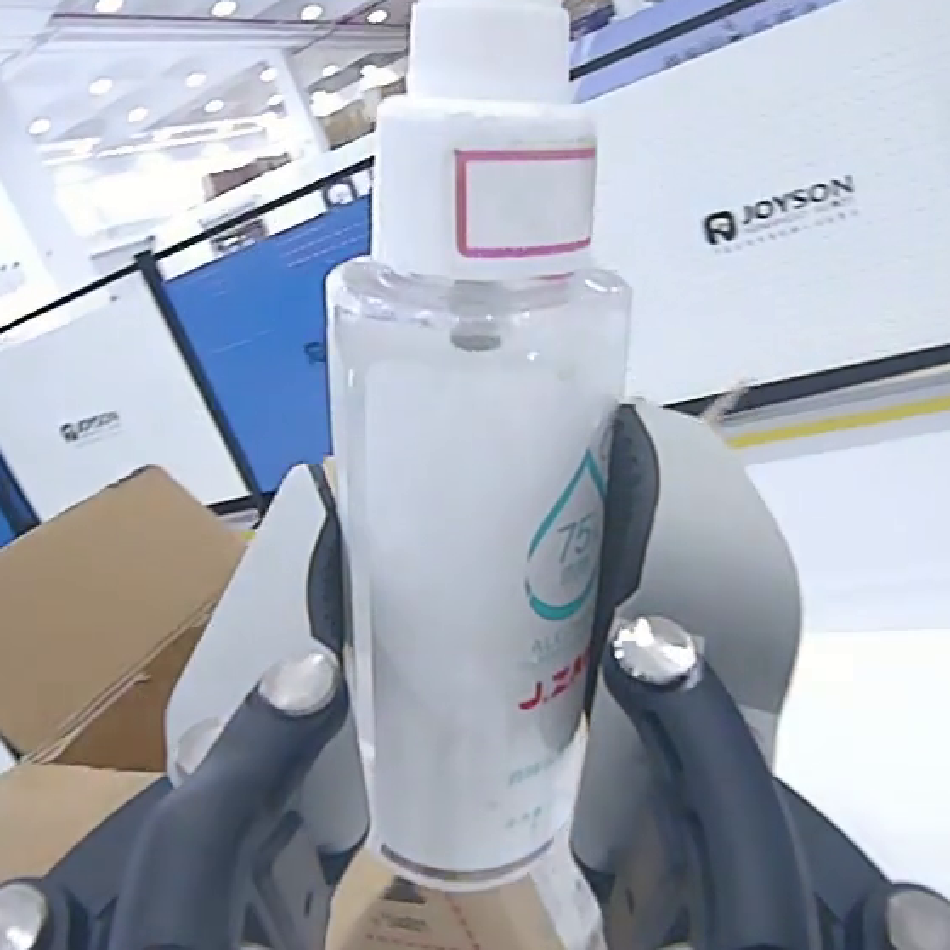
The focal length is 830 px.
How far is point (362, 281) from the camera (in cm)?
9.6
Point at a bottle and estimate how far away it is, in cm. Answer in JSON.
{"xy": [478, 327], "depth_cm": 9.0}
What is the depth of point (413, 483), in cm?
9.8
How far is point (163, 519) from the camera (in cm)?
59.5
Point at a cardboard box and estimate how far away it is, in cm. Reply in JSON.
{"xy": [70, 633], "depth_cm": 51.4}
